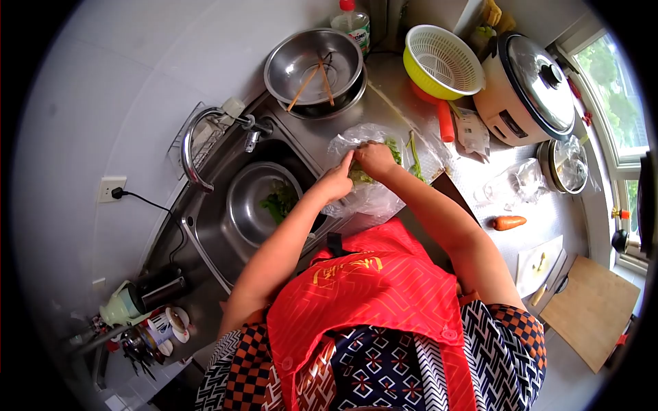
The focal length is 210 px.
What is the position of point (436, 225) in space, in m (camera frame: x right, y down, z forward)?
(0.180, 0.037, 0.341)

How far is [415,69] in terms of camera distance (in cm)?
37.0

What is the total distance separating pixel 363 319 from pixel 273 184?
711 millimetres

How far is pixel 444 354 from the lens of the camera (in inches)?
5.47

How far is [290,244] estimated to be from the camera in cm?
34.2

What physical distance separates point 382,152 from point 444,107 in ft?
0.683

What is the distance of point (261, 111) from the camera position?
1.918 ft

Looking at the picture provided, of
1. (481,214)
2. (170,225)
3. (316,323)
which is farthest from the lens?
(170,225)

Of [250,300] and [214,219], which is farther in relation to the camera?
[214,219]

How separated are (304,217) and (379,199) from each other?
0.696 feet

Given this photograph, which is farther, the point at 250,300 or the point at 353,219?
the point at 353,219

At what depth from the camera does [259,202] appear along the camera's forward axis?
80.0cm

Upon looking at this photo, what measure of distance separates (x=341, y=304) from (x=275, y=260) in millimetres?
149

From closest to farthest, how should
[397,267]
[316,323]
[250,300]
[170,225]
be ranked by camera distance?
[316,323] < [397,267] < [250,300] < [170,225]

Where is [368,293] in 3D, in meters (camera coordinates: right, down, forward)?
(0.036, 0.091, 0.202)

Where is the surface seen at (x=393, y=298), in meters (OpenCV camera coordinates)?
(0.053, 0.085, 0.173)

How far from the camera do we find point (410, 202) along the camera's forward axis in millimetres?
401

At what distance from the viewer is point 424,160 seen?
526 mm

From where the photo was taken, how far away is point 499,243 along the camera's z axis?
51.8 cm

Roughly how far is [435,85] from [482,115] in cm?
21.7

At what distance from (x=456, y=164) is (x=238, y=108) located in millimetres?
573

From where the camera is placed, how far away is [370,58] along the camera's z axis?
21.39 inches
